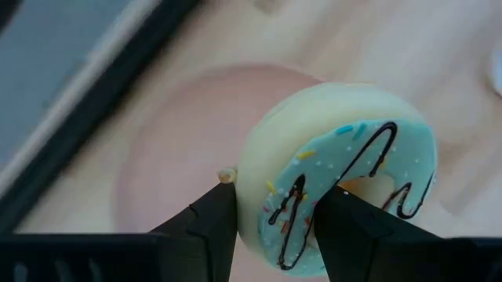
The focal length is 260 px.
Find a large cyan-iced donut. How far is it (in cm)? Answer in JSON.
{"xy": [342, 133], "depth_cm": 7.8}
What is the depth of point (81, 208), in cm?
20.3
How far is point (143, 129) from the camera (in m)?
0.172
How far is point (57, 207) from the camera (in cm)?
20.5
